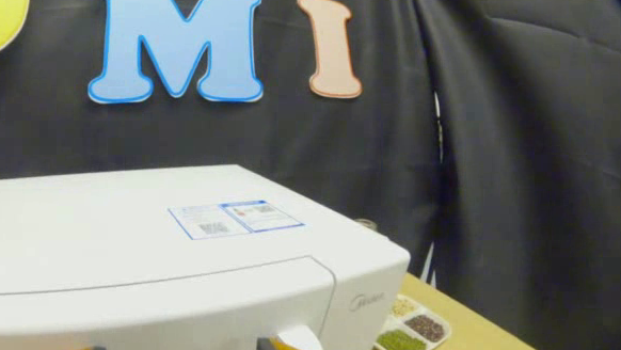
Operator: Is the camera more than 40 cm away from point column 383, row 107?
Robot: yes
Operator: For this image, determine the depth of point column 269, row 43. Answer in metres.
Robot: Looks like 0.720 m.
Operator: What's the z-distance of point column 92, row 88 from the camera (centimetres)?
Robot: Roughly 48.7 cm.
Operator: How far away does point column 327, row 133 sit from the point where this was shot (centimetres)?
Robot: It's roughly 85.5 cm from the lens.
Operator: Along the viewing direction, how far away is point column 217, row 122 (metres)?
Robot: Roughly 0.663 m.
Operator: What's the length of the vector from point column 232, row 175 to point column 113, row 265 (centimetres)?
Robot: Approximately 23.8 cm.
